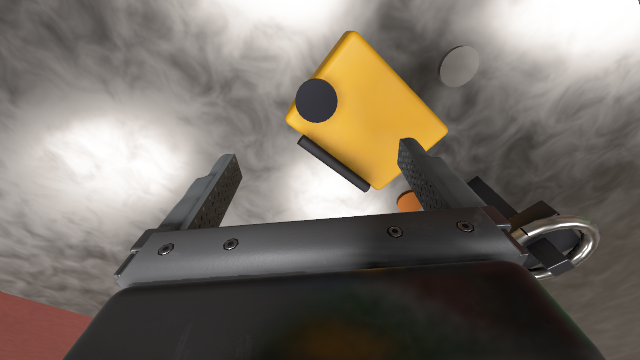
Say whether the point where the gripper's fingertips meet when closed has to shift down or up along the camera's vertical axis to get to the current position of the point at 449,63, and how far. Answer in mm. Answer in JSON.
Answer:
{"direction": "up", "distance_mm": 139}

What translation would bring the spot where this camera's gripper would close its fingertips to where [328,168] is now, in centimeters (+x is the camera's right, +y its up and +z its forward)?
(1.6, 0.5, 24.0)

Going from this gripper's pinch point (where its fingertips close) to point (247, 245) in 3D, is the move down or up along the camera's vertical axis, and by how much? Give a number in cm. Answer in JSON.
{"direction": "down", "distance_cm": 3.5}

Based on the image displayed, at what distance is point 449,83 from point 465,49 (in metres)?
0.042

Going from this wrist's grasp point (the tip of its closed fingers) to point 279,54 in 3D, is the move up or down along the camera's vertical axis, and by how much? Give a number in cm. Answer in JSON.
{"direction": "up", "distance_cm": 15.0}

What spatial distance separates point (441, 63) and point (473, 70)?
46 mm

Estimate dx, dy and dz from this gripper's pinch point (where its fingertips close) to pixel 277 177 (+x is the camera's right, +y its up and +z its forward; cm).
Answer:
(-7.3, -1.0, 24.8)

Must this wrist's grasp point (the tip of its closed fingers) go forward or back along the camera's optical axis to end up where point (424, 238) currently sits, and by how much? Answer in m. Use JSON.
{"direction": "back", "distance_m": 0.096}

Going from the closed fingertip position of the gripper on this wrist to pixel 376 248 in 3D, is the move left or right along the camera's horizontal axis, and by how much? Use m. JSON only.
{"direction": "right", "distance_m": 0.018}

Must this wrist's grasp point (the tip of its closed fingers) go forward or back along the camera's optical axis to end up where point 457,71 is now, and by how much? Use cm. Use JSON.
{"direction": "forward", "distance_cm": 15.1}

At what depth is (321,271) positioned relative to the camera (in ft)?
0.209

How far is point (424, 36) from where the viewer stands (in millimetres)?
298

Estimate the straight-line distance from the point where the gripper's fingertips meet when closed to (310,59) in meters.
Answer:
0.207

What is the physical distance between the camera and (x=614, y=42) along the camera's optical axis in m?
0.305

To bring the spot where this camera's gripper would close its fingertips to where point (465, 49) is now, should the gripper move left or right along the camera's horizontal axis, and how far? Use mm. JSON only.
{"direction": "right", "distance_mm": 188}

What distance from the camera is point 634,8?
0.938 ft

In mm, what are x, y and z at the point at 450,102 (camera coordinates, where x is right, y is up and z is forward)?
(192, 114, 345)

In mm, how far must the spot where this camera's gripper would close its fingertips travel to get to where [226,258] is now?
105

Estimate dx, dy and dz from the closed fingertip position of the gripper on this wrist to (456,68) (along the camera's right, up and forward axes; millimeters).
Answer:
(184, 134, 149)

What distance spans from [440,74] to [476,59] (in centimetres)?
4.6
